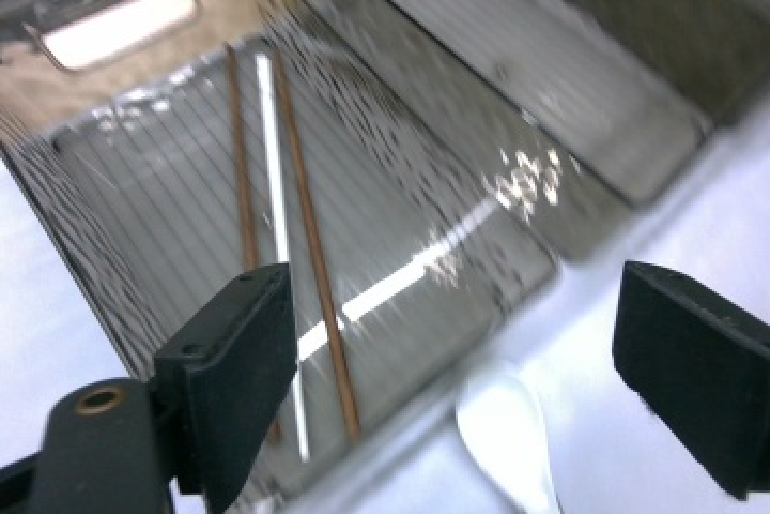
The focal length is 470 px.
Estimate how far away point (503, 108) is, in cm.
31.5
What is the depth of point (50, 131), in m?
0.275
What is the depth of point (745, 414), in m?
0.068
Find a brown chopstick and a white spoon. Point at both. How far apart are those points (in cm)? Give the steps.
Brown chopstick: pixel (334, 339), depth ~ 24.5 cm
White spoon: pixel (499, 412), depth ~ 24.1 cm
Difference in the image plane ~ 9.4 cm
Depth difference = 24.5 - 24.1 = 0.4 cm
Distance = sqrt(difference in the image plane**2 + depth difference**2) = sqrt(9.4**2 + 0.4**2) = 9.4 cm
